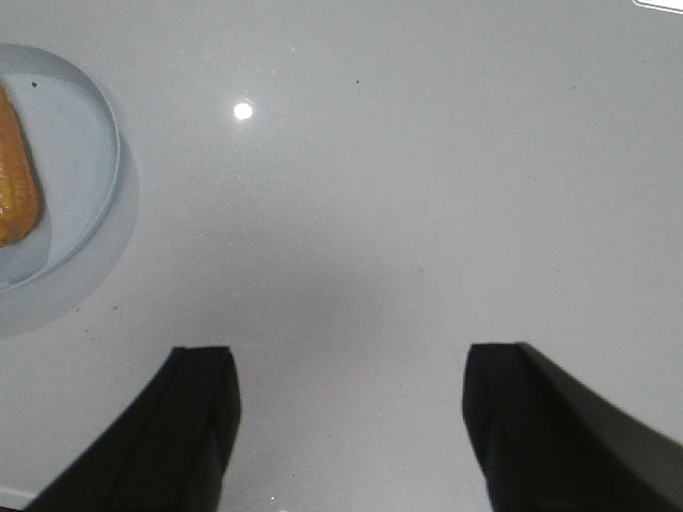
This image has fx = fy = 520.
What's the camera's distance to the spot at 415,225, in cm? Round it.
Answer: 36cm.
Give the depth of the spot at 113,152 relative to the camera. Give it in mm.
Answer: 369mm.
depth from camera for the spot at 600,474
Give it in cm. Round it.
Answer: 7cm.
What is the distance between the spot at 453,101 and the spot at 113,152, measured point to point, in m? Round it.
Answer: 0.25m.
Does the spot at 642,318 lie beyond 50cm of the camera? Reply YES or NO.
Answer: NO.
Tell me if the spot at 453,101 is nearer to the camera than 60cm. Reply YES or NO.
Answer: YES.
